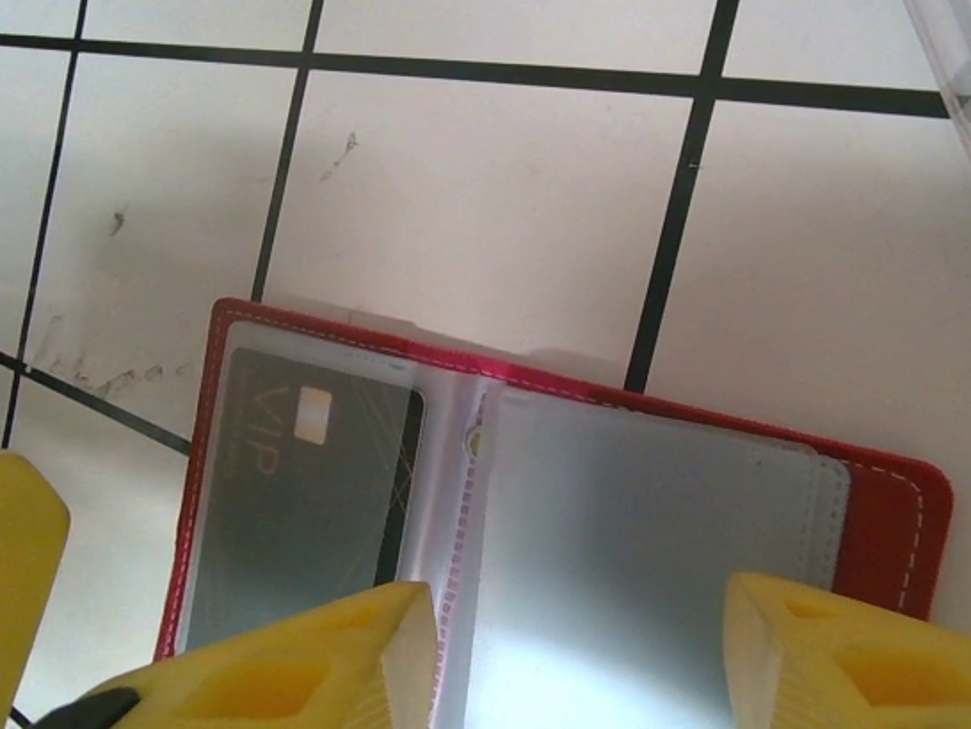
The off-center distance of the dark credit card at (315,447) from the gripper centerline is 5 centimeters left.
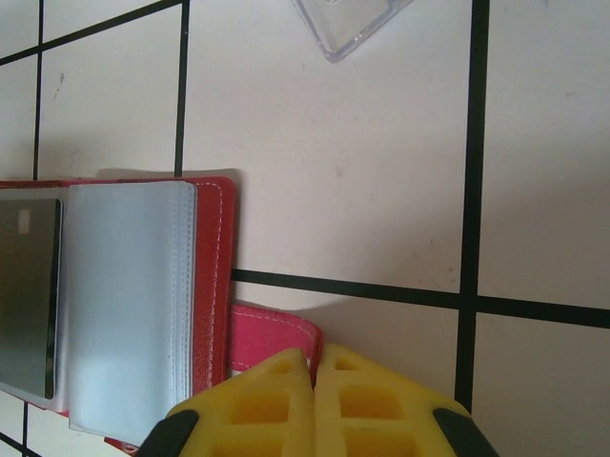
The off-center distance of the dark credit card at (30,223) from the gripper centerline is 12 centimeters left.
